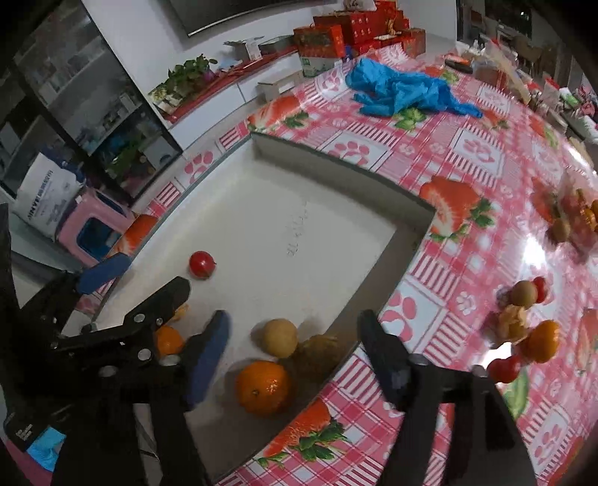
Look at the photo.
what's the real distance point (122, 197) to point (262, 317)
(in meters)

1.438 meters

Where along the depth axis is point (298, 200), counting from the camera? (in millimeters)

212 millimeters

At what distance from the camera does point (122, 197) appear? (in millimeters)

1095 millimeters

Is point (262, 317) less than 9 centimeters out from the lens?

No

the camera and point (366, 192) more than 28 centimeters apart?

No

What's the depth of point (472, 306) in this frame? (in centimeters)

13.7 centimeters

